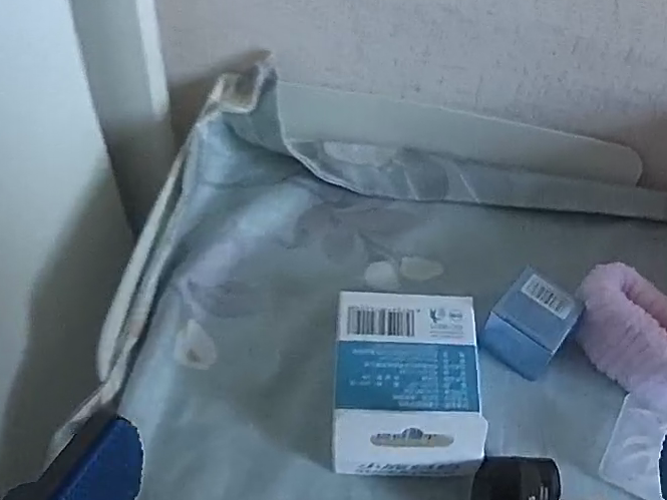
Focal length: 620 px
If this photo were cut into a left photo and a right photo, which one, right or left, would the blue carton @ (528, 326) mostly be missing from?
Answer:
left
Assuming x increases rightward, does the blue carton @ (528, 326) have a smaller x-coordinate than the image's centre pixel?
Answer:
no
